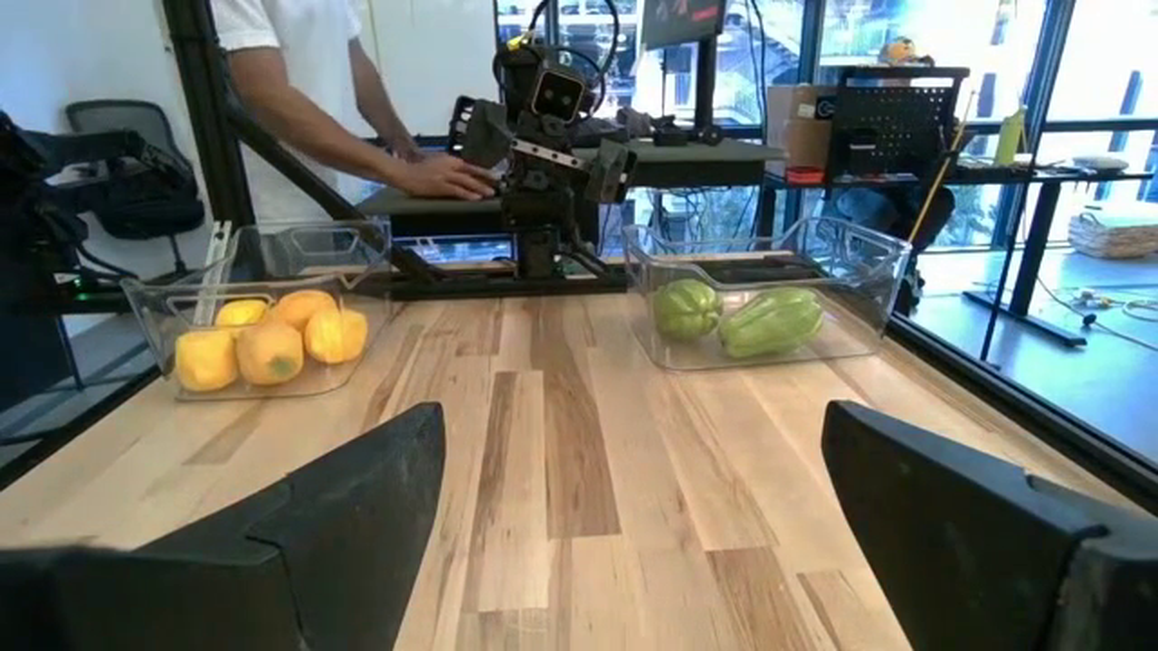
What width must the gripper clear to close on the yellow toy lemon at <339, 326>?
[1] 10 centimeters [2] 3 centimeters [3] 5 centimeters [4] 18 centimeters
3
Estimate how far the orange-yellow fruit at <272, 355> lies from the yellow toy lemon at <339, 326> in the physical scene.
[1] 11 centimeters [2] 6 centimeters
2
